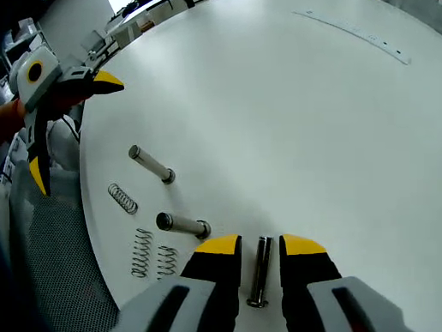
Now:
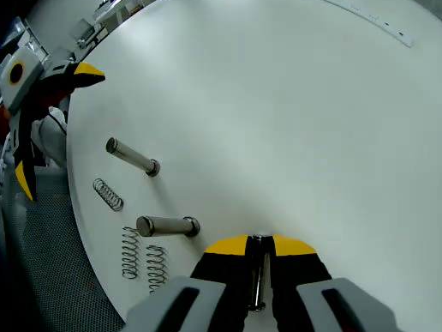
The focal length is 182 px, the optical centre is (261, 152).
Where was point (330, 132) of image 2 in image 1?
[329, 147]
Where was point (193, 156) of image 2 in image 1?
[206, 167]
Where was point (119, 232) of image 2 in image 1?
[132, 233]
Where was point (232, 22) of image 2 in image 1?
[242, 45]
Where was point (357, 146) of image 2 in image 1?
[353, 159]
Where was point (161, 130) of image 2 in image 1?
[177, 143]
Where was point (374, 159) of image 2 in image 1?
[369, 171]
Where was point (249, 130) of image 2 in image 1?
[257, 145]
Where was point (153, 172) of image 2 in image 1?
[169, 180]
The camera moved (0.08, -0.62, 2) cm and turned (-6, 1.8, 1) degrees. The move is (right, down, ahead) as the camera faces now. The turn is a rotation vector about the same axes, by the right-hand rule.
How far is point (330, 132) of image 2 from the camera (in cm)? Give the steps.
In image 1: (329, 147)
Lens distortion: small
Without the rotation = (329, 147) rotated by (6, -1.8, -1) degrees = (323, 127)
Shift in x = 323 - 330 = -7 px, too small to triangulate
Depth ≈ 15.1 cm
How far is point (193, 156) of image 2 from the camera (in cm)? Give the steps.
In image 1: (206, 167)
Lens distortion: small
Without the rotation = (206, 167) rotated by (6, -1.8, -1) degrees = (200, 149)
Shift in x = 200 - 193 = 7 px, too small to triangulate
Depth ≈ 15.4 cm
